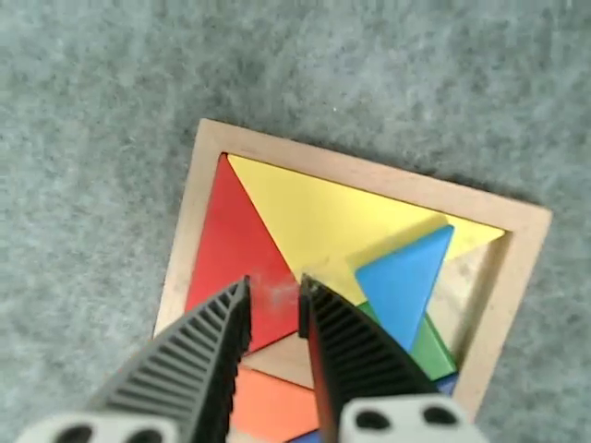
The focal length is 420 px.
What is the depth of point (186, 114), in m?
0.142
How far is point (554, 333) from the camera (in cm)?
13.8
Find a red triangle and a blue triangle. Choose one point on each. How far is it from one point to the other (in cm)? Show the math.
Red triangle: at (226, 244), depth ~ 15.0 cm
Blue triangle: at (402, 281), depth ~ 14.1 cm
Offset across the image ~ 6.2 cm
Depth offset = 15.0 - 14.1 = 0.9 cm
Distance = sqrt(offset across the image**2 + depth offset**2) = sqrt(6.2**2 + 0.9**2) = 6.3 cm
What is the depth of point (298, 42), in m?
0.133
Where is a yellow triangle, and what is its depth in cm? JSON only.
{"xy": [323, 217], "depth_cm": 14.2}
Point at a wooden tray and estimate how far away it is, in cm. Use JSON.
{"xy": [531, 250], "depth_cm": 13.4}
